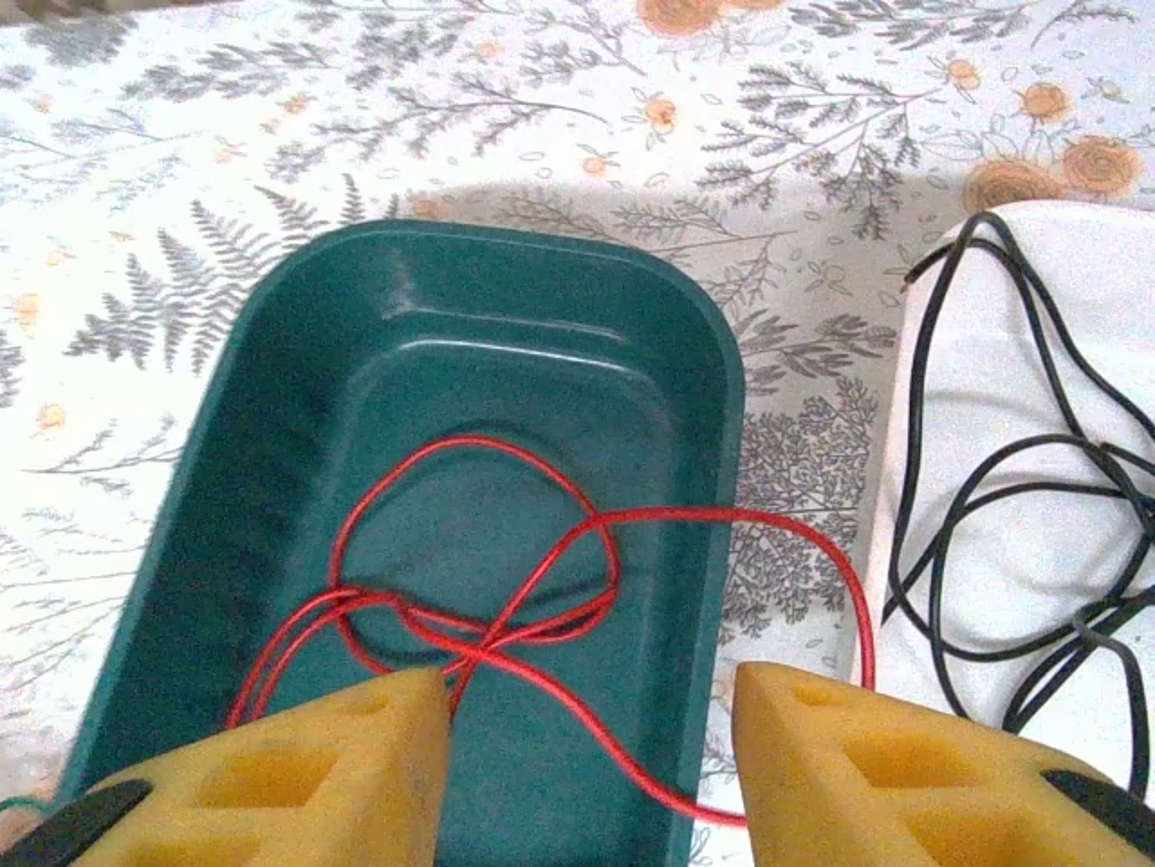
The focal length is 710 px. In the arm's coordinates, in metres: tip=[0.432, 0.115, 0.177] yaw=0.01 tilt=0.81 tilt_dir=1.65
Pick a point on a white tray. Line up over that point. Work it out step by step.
White tray: pixel (959, 362)
Where the gripper would land: (624, 703)
Error right in the image ≈ 0.135 m
Error up in the image ≈ 0.120 m
Image right, in the arm's axes = (cos(yaw), sin(yaw)) = (cos(0.01), sin(0.01)) = (1.000, 0.010)
Image up, in the arm's axes = (-sin(yaw), cos(yaw)) = (-0.010, 1.000)
Move = error right · image right + error up · image up = 0.135 · (1.000, 0.010) + 0.120 · (-0.010, 1.000) = (0.134, 0.121) m
Target = tip + move = (0.432, 0.115) + (0.134, 0.121) = (0.566, 0.236) m
Length of the move = √(0.134² + 0.121²) = 0.181 m
Lined up before moving (within 0.02 m)? 0.181 ≥ 0.02, so no
